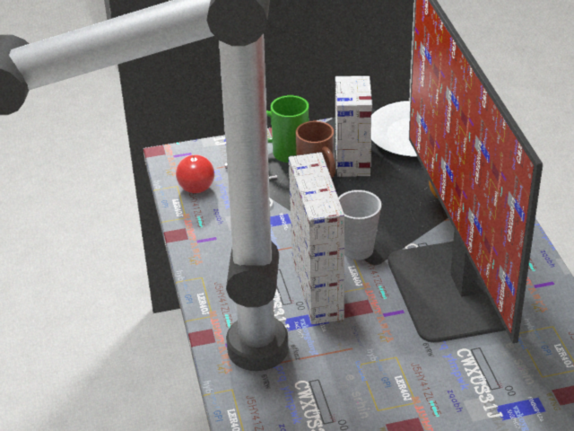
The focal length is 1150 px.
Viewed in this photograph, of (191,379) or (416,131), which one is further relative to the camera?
(191,379)

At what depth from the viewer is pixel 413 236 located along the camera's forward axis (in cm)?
201.0

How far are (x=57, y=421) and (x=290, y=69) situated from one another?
977 millimetres

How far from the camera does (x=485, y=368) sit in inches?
69.49

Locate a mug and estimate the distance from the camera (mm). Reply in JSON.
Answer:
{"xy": [286, 125], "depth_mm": 2132}

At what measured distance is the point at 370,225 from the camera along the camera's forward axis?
1.914 metres

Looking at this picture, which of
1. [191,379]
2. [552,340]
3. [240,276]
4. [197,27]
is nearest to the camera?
[197,27]

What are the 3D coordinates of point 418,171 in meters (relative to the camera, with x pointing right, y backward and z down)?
(0.246, -2.153, -0.081)

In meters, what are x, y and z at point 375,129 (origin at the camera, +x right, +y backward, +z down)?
(0.172, -2.240, -0.167)

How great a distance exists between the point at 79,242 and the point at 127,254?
5.89 inches

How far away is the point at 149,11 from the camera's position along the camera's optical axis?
4.672 ft

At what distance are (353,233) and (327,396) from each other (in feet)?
1.023

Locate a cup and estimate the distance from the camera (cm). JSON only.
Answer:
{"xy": [360, 223], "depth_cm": 190.1}

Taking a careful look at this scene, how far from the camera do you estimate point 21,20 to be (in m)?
4.146

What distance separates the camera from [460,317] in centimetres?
183.8

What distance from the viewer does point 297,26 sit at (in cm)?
252.8

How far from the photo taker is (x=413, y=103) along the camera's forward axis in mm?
1944

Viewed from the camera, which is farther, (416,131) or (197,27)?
(416,131)

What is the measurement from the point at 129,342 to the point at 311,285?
118.3 cm
